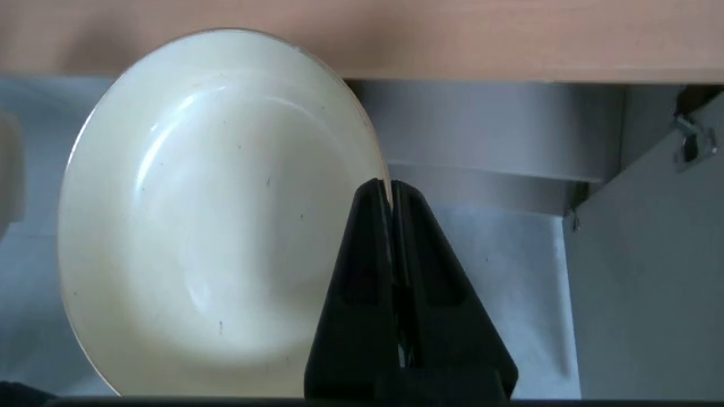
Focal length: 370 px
Which is the far one, the spot at 39,335 or the spot at 710,216?

The spot at 39,335 is more distant.

Which is the far one, the spot at 541,244 or the spot at 591,92?

The spot at 541,244 is more distant.

Which is the far one, the spot at 514,224 or the spot at 41,277?

The spot at 514,224 is more distant.

If I'm looking through this camera, how far away is the spot at 548,150?

Roughly 55.8 cm.

Between the spot at 39,335 and the spot at 541,244, how far is it?

It's about 100.2 cm.

distance from the spot at 710,216 to the spot at 548,150?

29.4 cm or so.

